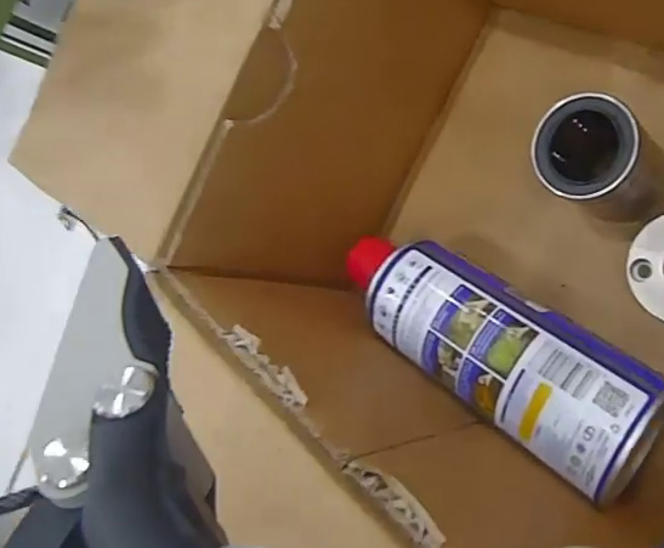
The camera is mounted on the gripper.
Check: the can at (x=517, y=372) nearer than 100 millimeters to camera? No
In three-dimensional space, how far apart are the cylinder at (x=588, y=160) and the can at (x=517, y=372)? Around 104 millimeters
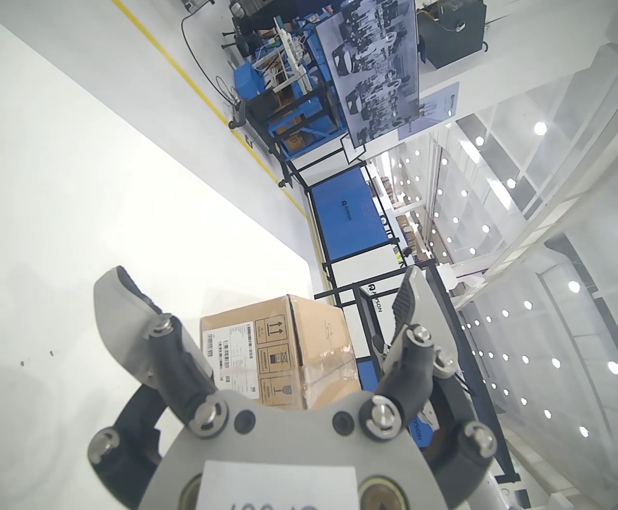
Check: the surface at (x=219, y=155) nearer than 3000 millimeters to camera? Yes
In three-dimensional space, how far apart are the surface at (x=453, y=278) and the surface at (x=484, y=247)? Around 915 millimeters
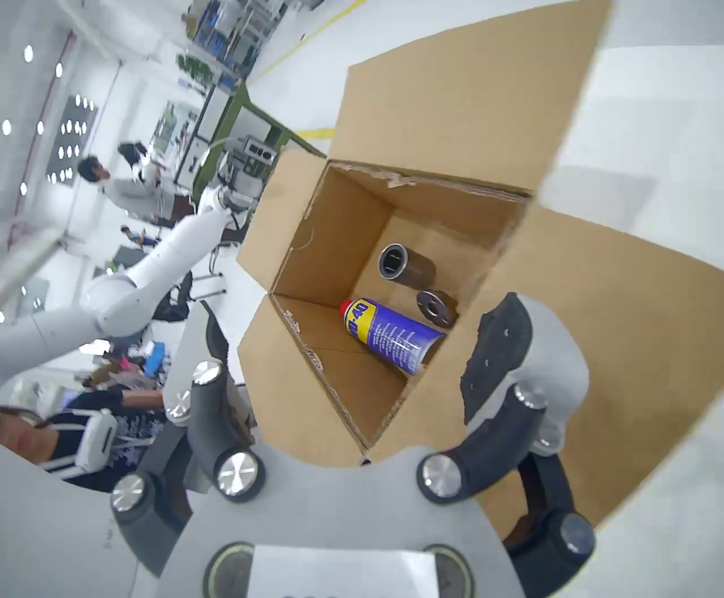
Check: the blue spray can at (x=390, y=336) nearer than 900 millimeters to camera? Yes
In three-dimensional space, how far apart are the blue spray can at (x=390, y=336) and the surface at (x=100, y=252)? Around 6779 millimeters
